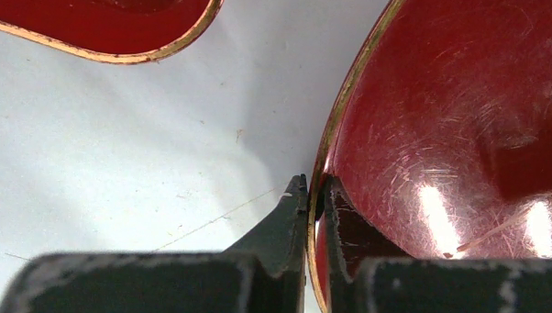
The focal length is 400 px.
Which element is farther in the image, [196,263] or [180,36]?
[180,36]

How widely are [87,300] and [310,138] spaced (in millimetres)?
115

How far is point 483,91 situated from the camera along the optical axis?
4.99 inches

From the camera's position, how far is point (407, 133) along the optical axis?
0.444ft

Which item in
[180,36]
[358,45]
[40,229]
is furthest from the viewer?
[40,229]

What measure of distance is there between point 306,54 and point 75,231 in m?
0.12

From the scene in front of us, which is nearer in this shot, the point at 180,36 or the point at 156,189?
the point at 180,36

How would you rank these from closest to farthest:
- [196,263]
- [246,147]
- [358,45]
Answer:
[196,263] < [358,45] < [246,147]

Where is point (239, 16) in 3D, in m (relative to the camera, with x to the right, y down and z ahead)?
(-0.011, -0.043, 0.120)

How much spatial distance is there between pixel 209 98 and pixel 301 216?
56mm

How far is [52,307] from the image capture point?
35mm

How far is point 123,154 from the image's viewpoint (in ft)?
0.49

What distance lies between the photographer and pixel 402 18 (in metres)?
0.11

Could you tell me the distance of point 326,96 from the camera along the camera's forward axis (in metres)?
0.14

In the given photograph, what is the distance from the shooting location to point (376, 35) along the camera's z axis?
0.12 meters

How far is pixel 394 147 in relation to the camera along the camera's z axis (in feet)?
0.45

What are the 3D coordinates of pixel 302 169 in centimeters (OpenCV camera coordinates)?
(1.1, 0.5, 15.3)

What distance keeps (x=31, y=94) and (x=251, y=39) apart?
7.5 centimetres

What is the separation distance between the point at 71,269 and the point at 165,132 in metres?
0.11

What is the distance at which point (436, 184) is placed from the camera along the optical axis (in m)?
0.15

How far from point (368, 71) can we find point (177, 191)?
87 mm

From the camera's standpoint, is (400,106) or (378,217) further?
(378,217)

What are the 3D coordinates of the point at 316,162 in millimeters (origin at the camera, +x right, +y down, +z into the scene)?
(14, 2, 128)
